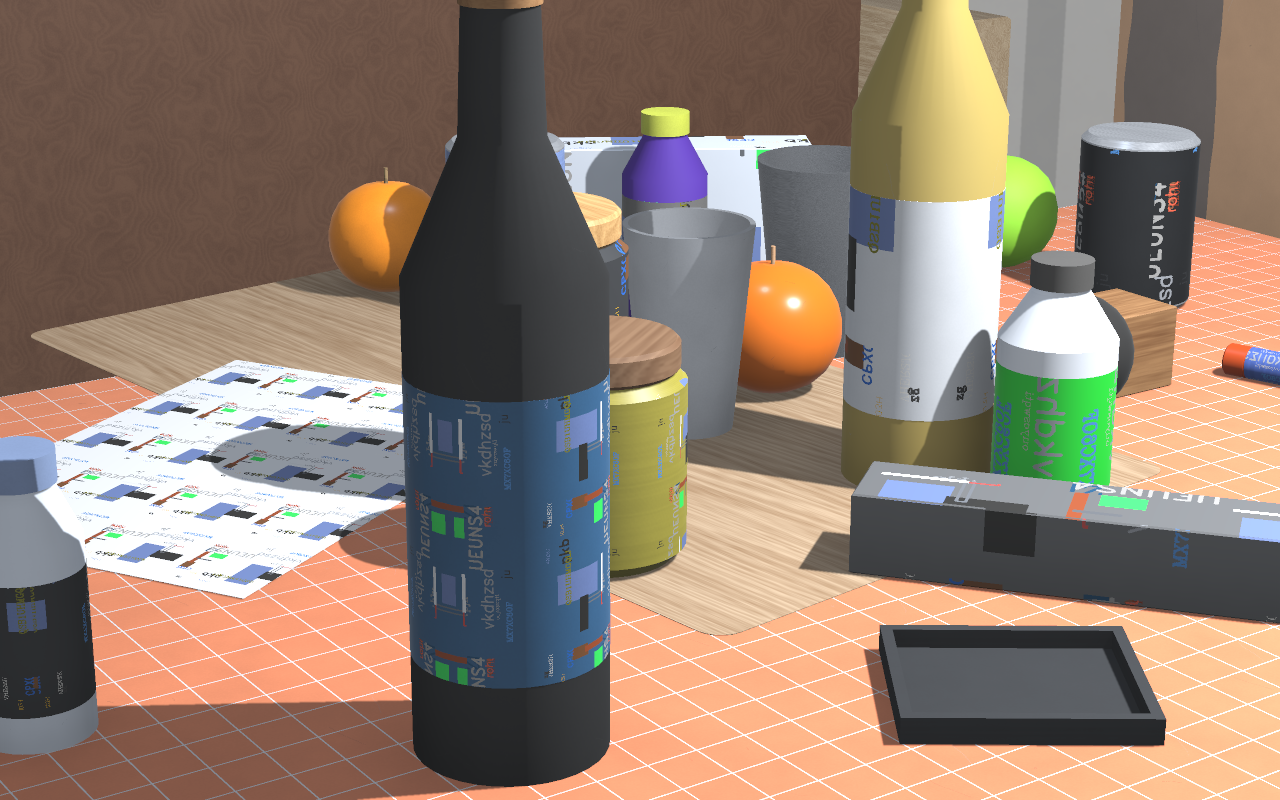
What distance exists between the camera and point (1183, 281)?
1.470 metres

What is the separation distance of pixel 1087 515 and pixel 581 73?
94.1 cm

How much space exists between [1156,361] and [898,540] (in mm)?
333

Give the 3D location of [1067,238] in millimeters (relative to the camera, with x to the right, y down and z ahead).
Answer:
(305, -115, 1653)

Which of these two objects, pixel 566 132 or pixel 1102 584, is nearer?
pixel 1102 584

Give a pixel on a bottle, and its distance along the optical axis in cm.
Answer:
(506, 435), 81.6 cm

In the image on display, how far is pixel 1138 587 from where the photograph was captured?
101.7cm

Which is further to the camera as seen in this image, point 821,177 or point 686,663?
point 821,177

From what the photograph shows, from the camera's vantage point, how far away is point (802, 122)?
2017 millimetres

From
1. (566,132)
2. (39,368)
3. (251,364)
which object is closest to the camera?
(251,364)

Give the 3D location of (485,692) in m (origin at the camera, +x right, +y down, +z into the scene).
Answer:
(-0.057, 0.107, 0.848)

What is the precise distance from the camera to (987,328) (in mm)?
1137

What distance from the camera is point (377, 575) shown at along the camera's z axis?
41.46 inches

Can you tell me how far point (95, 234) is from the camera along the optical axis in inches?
65.72

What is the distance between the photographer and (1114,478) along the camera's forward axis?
1177mm

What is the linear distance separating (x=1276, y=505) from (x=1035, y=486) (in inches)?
4.18

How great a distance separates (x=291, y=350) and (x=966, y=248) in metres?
0.457

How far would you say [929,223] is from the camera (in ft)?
3.631
